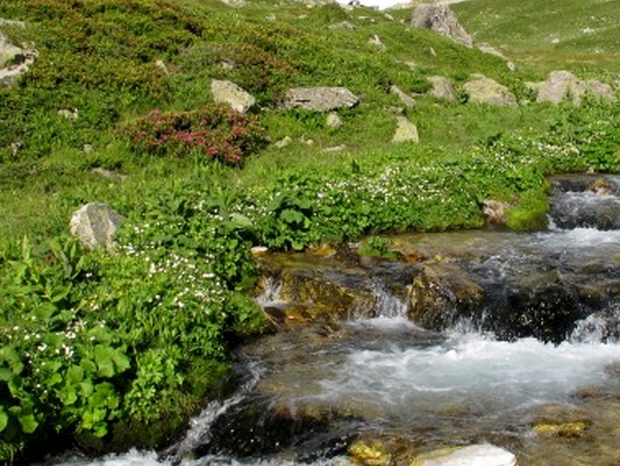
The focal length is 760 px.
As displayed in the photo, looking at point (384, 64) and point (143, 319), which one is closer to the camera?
point (143, 319)

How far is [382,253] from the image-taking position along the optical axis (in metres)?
18.8

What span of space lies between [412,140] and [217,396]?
16.0m

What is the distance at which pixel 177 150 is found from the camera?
24.5m

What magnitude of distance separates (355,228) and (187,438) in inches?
356

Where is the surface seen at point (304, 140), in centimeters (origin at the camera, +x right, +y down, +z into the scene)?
(-17, -328, 2684)

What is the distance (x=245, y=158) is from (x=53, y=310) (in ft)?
42.0

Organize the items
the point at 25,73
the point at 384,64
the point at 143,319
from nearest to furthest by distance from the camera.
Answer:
1. the point at 143,319
2. the point at 25,73
3. the point at 384,64

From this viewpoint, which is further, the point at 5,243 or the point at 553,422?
the point at 5,243

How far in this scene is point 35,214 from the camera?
1939 centimetres

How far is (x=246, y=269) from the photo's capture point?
17387 millimetres

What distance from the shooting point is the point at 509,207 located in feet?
71.4

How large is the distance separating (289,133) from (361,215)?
25.4 feet

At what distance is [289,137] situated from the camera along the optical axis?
1059 inches

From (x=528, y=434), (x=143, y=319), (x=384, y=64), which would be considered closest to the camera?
(x=528, y=434)

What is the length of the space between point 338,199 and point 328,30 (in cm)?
2716

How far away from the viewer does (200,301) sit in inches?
561

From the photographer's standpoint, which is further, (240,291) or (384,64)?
(384,64)

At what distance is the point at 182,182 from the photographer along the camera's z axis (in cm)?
2087

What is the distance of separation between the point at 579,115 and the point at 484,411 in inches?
836

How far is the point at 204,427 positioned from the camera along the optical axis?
12.2m

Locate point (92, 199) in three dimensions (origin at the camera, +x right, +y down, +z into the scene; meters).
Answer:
(-5.55, -0.92, 20.55)

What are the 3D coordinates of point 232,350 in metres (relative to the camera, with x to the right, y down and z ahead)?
(-1.38, 2.12, 14.52)
